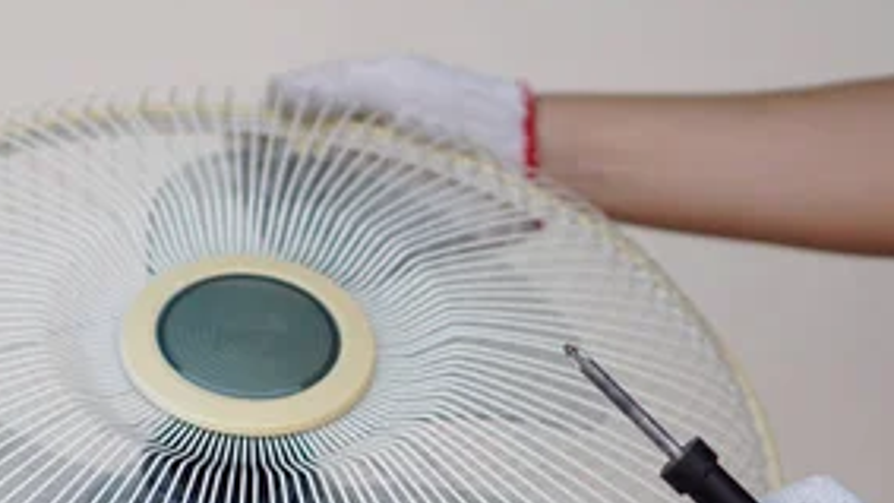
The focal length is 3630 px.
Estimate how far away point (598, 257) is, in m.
1.535
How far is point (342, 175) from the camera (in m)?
1.537
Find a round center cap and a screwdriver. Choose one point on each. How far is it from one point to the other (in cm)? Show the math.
Round center cap: at (247, 336), depth ≈ 140.3 cm
Screwdriver: at (680, 457), depth ≈ 139.9 cm
Gap in the image plane ≈ 17.3 cm
Depth gap = 140.3 - 139.9 = 0.4 cm
Total distance = √(gap in the image plane² + depth gap²) = √(17.3² + 0.4²) = 17.3 cm
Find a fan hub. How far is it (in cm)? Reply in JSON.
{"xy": [247, 346], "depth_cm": 139.8}
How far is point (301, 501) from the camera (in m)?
1.362
